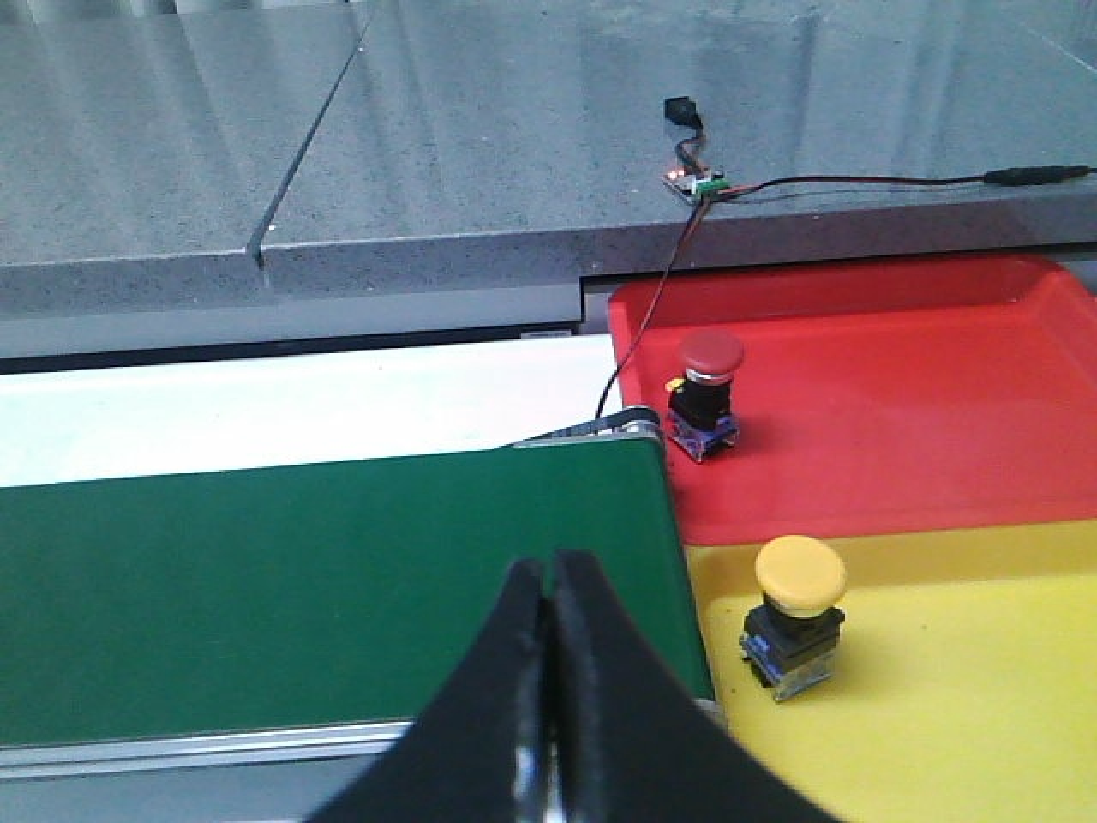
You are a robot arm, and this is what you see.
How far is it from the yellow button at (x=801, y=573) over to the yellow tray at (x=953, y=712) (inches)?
~4.1 in
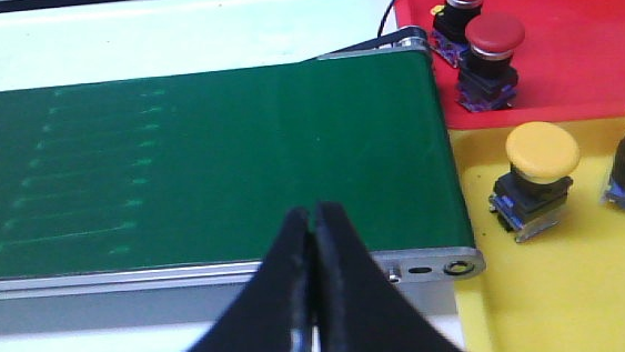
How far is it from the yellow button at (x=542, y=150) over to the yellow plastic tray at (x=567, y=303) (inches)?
~3.6 in
